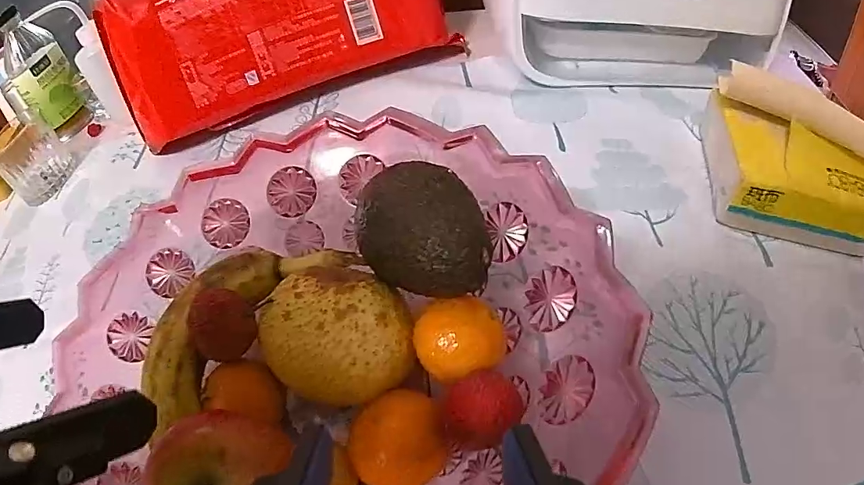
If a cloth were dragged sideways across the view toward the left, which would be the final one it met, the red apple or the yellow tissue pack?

The red apple.

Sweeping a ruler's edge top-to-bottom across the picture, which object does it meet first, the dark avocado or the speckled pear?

The dark avocado.

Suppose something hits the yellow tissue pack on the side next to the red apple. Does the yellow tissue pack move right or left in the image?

Right.

